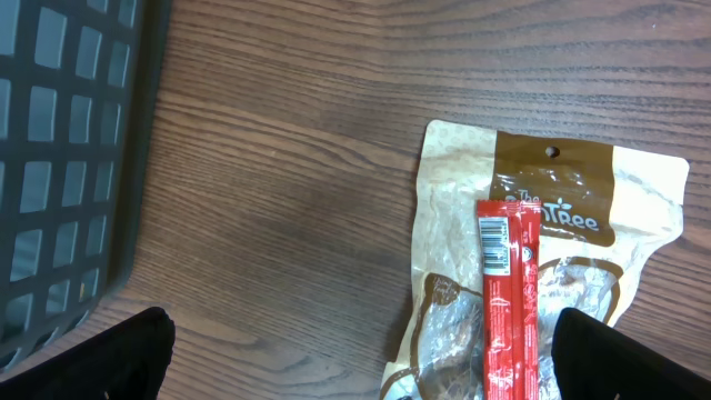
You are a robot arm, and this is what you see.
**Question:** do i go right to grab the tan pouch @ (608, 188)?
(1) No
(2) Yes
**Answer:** (2)

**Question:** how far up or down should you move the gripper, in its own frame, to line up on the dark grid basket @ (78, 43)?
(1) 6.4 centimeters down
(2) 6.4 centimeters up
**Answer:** (2)

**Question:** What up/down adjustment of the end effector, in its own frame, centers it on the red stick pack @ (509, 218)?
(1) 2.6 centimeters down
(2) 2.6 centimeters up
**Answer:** (1)

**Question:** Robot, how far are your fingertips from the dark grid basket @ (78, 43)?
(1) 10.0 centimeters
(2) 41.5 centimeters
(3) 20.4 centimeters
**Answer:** (3)

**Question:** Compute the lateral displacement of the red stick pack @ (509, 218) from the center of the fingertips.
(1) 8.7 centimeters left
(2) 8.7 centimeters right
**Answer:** (2)

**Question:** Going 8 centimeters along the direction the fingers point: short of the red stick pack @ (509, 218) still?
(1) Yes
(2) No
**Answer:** (1)

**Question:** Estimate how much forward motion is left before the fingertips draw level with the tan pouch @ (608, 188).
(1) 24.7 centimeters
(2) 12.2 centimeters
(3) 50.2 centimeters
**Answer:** (2)

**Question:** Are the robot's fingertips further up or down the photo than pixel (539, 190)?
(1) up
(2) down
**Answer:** (2)

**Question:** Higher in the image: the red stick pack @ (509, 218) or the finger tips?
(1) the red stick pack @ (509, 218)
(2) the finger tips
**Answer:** (1)

